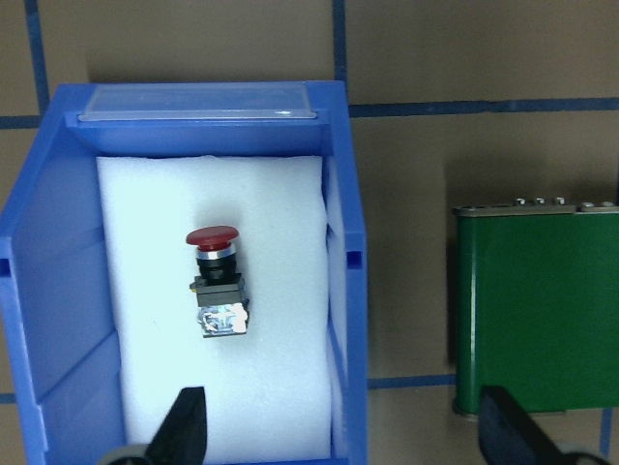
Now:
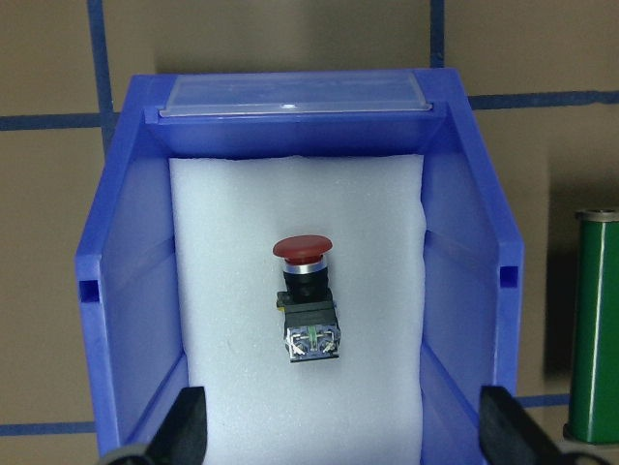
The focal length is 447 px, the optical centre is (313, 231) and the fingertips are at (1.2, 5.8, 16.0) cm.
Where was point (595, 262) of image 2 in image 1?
[469, 252]
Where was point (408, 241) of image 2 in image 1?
[311, 233]
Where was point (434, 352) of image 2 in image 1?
[335, 330]
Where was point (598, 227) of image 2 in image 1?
[469, 221]
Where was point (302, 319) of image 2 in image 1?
[211, 299]
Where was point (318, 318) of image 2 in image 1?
[226, 299]
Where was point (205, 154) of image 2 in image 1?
[128, 153]
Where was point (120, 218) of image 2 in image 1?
[35, 207]
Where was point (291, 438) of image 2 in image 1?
[213, 407]
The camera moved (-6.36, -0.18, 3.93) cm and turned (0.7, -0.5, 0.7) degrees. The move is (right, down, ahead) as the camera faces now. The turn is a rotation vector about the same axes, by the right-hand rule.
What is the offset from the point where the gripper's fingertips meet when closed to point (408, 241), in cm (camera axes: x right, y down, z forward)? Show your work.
Same point in image 1: (311, 233)
Lens distortion: small
With the camera's turn undone = (311, 233) rotated by (-0.7, 0.5, -0.7) degrees = (315, 238)
Shift in x = 315 - 408 = -93 px
Pixels from centre = 315 - 313 = 2 px
Depth = (focal length × move right - pixels from centre × move ahead) / shift = (447 × (-6.36) - 2 × 3.93) / (-93) = (-2842.92 - 7.86) / (-93) = -2850.78 / (-93) = 30.7 cm
Right of the camera = (x - centre x) × depth / focal length = (408 - 313) × 30.7 / 447 = 6.5 cm
Down from the camera = (y - centre y) × depth / focal length = (241 - 231) × 30.7 / 447 = 0.7 cm
Offset = (right, down, depth) - fingertips = (6.5, 0.7, 30.7) - (1.2, 5.8, 16.0) = (5.3, -5.1, 14.7) cm
Is that point where the fingertips would close? no
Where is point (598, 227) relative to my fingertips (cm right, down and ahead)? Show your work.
Same point in image 1: (469, 221)
Lens distortion: small
With the camera's turn undone = (469, 221) rotated by (-0.7, 0.5, -0.7) degrees = (473, 225)
Shift in x = 473 - 598 = -125 px
Pixels from centre = 473 - 313 = 160 px
Depth = (focal length × move right - pixels from centre × move ahead) / shift = (447 × (-6.36) - 160 × 3.93) / (-125) = (-2842.92 - 628.8) / (-125) = -3471.72 / (-125) = 27.8 cm
Right of the camera = (x - centre x) × depth / focal length = (598 - 313) × 27.8 / 447 = 17.7 cm
Down from the camera = (y - centre y) × depth / focal length = (227 - 231) × 27.8 / 447 = -0.2 cm
Offset = (right, down, depth) - fingertips = (17.7, -0.2, 27.8) - (1.2, 5.8, 16.0) = (16.5, -6.0, 11.8) cm
Is that point where the fingertips would close? no
